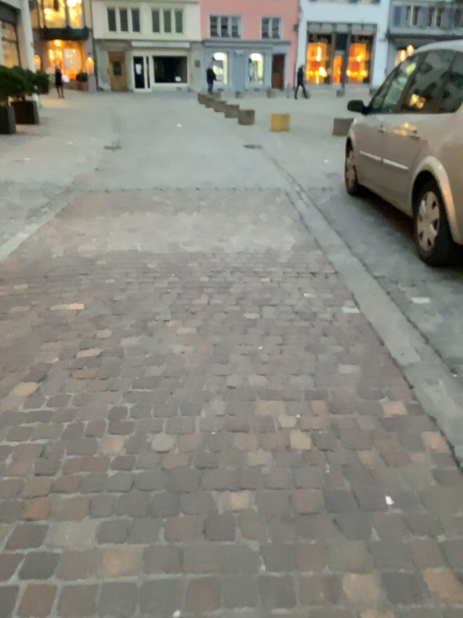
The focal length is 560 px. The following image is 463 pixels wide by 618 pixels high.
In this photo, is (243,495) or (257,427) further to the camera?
(257,427)

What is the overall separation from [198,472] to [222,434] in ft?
0.77

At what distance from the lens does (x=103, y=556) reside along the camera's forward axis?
164 cm

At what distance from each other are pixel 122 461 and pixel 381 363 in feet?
4.57

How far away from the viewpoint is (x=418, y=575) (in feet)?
5.21

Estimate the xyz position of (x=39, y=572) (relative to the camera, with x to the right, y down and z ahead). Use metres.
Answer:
(-0.54, 0.74, 1.60)

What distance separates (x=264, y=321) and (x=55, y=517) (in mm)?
1702

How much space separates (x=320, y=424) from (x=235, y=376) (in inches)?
19.9

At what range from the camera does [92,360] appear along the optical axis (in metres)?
2.76

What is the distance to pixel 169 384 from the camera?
2.54 metres

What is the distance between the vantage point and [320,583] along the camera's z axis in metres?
1.56

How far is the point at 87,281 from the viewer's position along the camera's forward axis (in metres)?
3.83

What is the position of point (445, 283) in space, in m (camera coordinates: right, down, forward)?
(1.45, -0.17, 3.76)

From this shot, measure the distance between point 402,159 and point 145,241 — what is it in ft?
7.24

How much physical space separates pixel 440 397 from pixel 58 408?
1663mm

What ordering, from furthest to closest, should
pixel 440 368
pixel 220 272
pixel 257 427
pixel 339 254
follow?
pixel 339 254
pixel 220 272
pixel 440 368
pixel 257 427

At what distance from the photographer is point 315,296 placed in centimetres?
354

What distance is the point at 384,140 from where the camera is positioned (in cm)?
469

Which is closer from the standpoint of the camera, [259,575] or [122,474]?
[259,575]

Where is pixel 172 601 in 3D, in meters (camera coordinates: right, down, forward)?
(-0.16, 0.77, 1.50)

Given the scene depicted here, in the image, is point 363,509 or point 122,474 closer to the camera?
point 363,509

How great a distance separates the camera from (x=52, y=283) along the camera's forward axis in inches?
151

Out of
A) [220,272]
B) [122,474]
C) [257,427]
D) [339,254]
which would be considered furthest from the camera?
[339,254]
